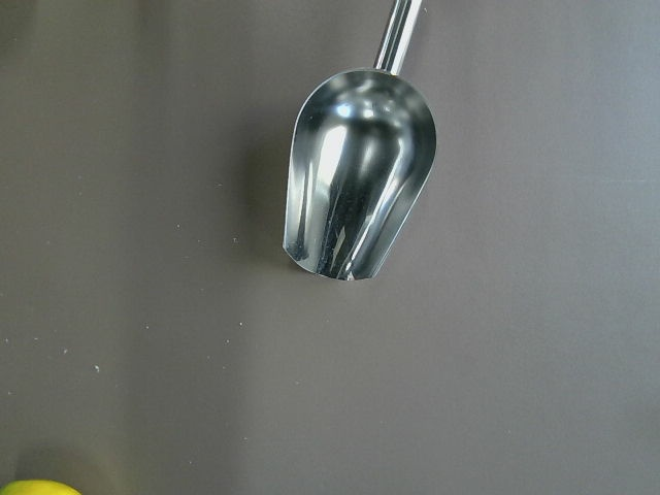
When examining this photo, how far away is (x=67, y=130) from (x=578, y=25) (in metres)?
0.389

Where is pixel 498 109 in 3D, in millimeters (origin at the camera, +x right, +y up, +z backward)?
(125, 101, -355)

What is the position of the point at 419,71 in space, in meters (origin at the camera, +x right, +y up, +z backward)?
(0.065, 0.130, -0.355)

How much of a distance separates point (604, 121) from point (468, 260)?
0.145 metres

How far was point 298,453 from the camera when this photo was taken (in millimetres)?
355

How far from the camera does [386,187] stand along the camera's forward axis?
1.084 feet

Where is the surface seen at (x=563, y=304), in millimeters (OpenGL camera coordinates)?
(173, -44, -355)

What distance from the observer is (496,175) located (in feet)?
1.165

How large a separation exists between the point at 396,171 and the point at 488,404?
7.33 inches

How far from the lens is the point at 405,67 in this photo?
14.00 inches

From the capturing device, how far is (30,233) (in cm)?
35.6

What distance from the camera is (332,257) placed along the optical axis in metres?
0.340

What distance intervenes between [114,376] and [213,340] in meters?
0.079

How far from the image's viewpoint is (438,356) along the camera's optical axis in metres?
0.355

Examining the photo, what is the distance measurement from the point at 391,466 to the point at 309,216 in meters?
0.196

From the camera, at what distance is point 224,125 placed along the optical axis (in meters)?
0.356

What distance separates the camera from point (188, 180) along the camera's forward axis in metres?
0.356

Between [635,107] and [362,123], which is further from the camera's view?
[635,107]

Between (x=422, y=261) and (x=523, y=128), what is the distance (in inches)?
4.90

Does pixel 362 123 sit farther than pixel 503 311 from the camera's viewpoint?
No
